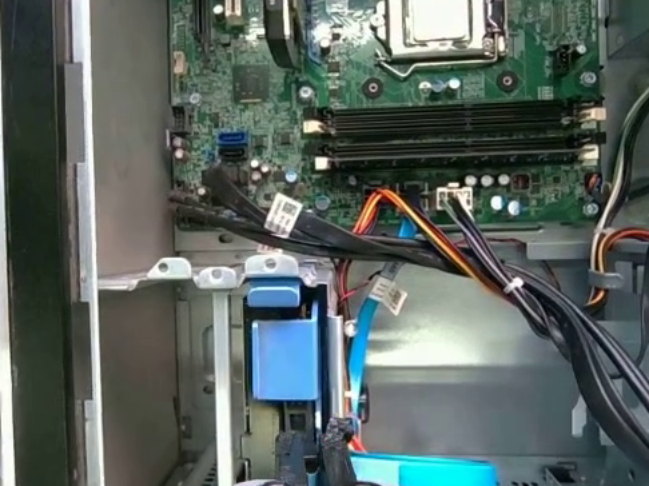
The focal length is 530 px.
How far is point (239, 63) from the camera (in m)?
0.313
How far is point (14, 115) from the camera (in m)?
0.163
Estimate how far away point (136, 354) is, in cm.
26.1
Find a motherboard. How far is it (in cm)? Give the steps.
Location: (417, 58)
Edges: (171, 74), (600, 74)
Apparent size = 600 - 171 = 429 px
True size ≈ 24.4 cm
Distance = focal length · true size / apparent size = 530 · 24.4 / 429 = 30.1 cm
